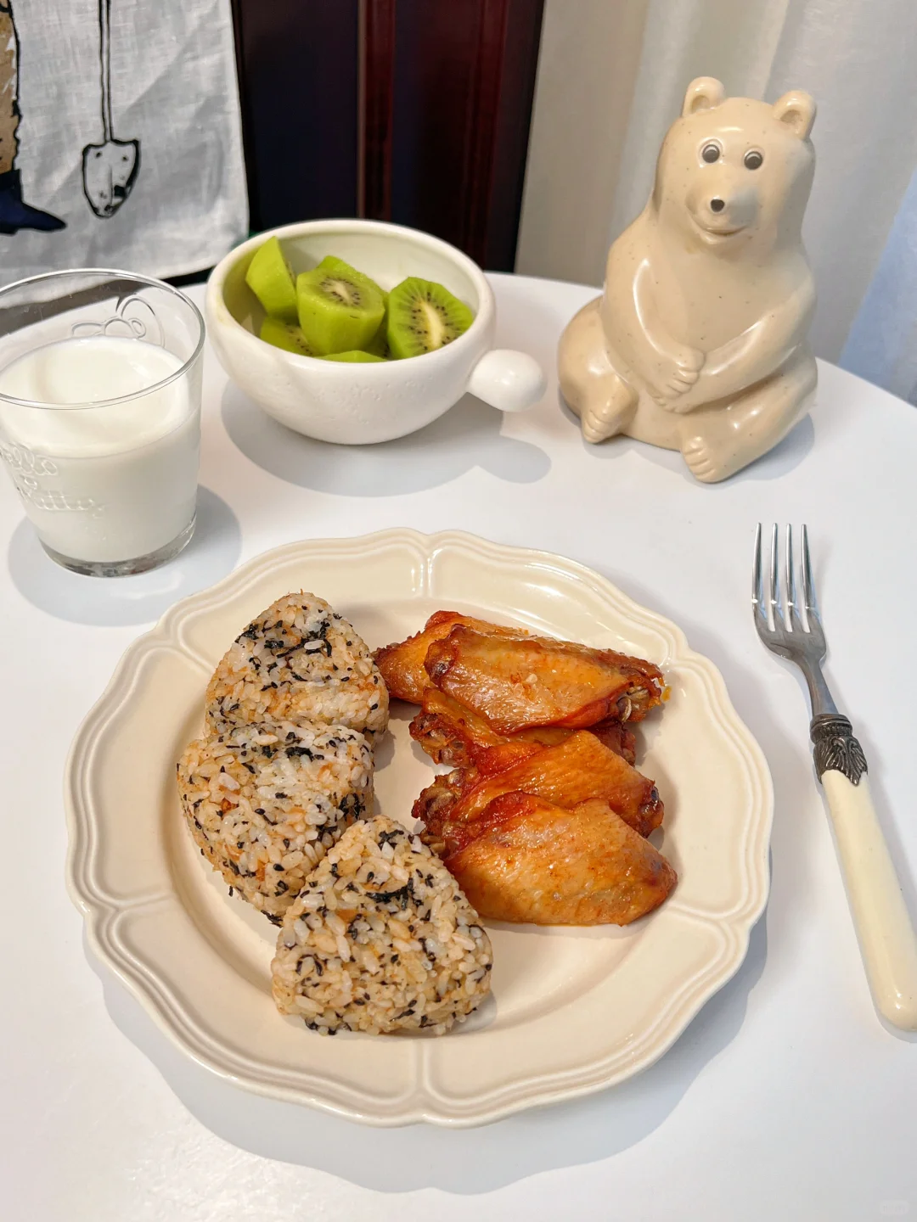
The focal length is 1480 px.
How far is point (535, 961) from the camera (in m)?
0.51
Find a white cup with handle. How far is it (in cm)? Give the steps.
Position in the image: (364, 383)
Edge pixels: (205, 313), (541, 369)
Size in the image = √((541 - 205)² + (369 - 313)²) = 341 px
Physical size ≈ 15.1 cm
Distance = focal length · physical size / size in the image = 1480 · 15.1 / 341 = 65.5 cm
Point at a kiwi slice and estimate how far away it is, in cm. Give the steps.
Position in the image: (338, 307)
Edge pixels: (322, 260), (353, 349)
Size in the image = √((353 - 322)² + (349 - 260)²) = 94 px
Physical size ≈ 4.2 cm
Distance = focal length · physical size / size in the image = 1480 · 4.2 / 94 = 66.1 cm
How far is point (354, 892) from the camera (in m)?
0.48
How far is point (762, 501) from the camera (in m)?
0.69
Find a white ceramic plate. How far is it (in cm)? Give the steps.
Position in the image: (536, 971)
Edge pixels: (71, 814), (766, 888)
Size in the image = √((766 - 71)² + (888 - 814)²) = 699 px
Physical size ≈ 24.2 cm
Distance = focal length · physical size / size in the image = 1480 · 24.2 / 699 = 51.2 cm
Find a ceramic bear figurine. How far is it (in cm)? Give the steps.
Position in the image: (708, 294)
Edge pixels: (667, 447), (756, 103)
Size in the image = √((756 - 667)² + (447 - 103)²) = 355 px
Physical size ≈ 15.5 cm
Distance = focal length · physical size / size in the image = 1480 · 15.5 / 355 = 64.6 cm
